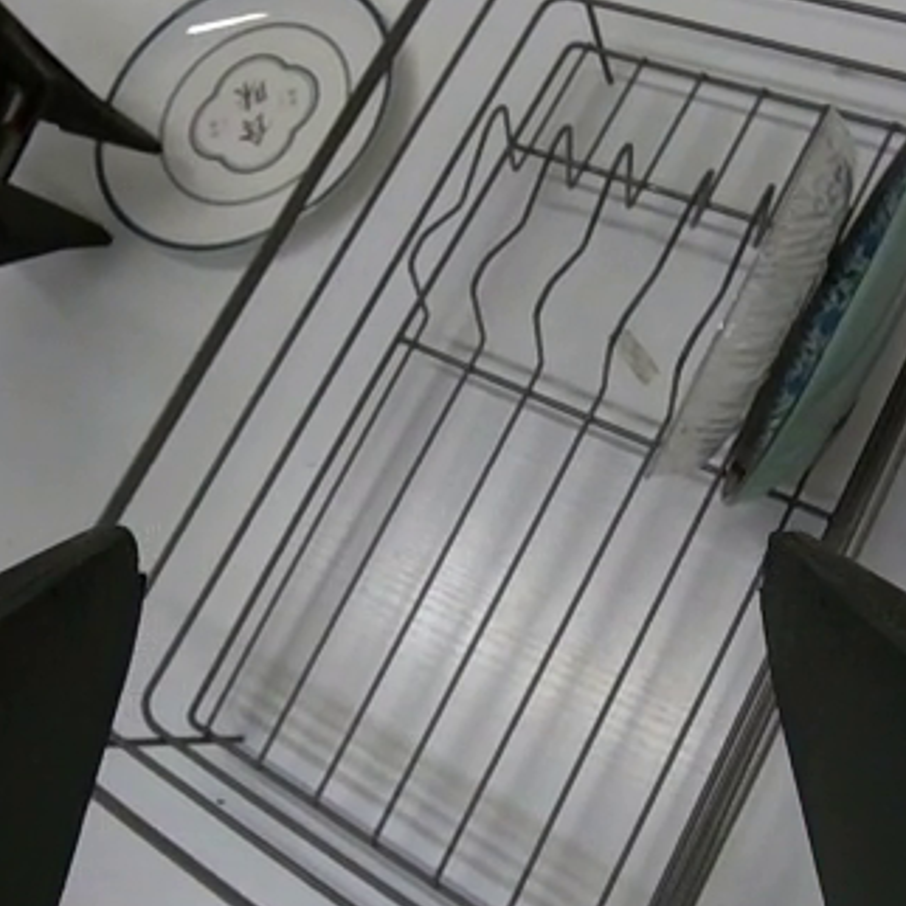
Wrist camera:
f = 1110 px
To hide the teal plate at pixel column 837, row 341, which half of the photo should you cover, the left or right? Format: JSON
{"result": "right"}
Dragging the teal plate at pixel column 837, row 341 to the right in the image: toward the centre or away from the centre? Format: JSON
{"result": "away from the centre"}
